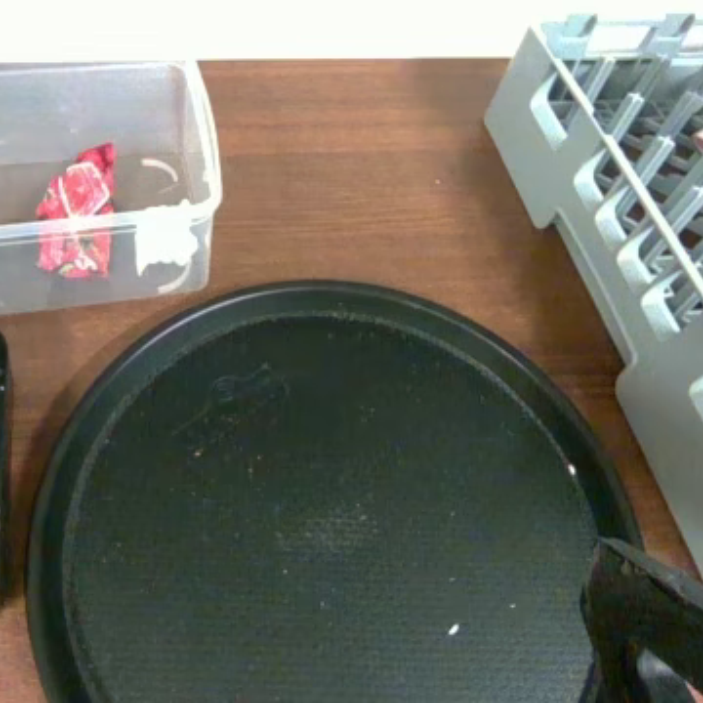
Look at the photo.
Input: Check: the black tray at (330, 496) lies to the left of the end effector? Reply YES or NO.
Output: NO
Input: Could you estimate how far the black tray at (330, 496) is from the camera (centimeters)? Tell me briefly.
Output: About 39.9 cm from the camera.
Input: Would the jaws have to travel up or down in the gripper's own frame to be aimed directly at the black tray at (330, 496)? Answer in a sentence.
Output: Move the gripper down.
